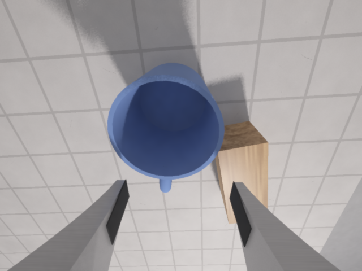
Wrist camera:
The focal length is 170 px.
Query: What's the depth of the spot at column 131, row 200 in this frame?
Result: around 24.0 cm
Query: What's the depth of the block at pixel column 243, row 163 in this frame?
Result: around 15.0 cm
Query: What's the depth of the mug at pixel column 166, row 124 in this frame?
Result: around 18.0 cm
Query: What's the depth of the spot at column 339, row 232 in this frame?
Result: around 130.8 cm
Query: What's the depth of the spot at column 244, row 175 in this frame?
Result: around 15.6 cm
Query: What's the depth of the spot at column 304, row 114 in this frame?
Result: around 17.6 cm
